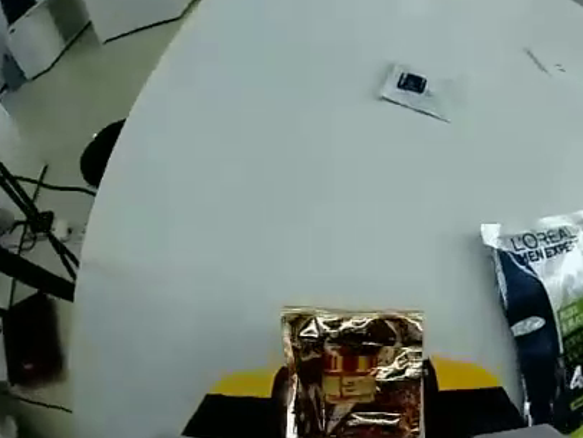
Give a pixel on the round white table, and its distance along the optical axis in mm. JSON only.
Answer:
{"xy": [308, 181], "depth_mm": 189}

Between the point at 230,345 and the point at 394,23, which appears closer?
the point at 230,345

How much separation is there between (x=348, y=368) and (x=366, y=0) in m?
0.406

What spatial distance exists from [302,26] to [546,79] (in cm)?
28.6

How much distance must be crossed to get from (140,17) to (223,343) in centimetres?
260.8

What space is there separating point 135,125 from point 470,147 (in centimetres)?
27.6

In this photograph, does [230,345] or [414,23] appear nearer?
[230,345]

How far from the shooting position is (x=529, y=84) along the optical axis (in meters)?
0.224

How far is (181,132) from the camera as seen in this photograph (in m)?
0.223

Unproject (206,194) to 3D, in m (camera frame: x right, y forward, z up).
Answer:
(-0.056, 0.194, 0.016)

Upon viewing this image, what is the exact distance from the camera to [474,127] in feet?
0.650

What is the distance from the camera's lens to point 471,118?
0.665 feet

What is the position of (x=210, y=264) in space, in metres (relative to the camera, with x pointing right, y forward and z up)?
(-0.048, 0.172, -0.026)

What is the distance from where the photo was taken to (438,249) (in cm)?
15.9

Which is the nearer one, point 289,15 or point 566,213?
point 566,213

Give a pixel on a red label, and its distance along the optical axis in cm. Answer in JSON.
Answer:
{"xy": [355, 378], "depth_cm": 9.2}

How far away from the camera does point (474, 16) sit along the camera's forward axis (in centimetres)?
29.4

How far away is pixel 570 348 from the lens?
111 millimetres

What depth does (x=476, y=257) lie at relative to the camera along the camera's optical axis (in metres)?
0.153
